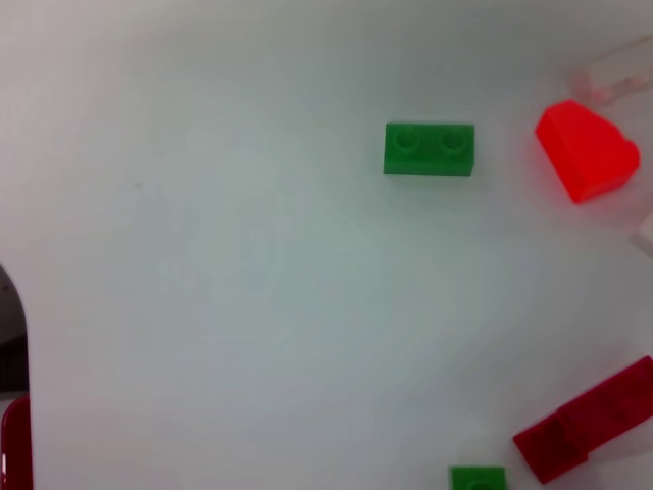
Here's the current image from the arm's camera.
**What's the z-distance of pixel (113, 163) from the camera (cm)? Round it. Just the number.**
24

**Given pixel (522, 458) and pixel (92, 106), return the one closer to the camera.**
pixel (522, 458)

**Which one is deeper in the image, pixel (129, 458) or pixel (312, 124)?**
pixel (312, 124)

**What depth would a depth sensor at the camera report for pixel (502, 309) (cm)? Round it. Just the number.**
21

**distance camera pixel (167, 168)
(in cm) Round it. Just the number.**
23

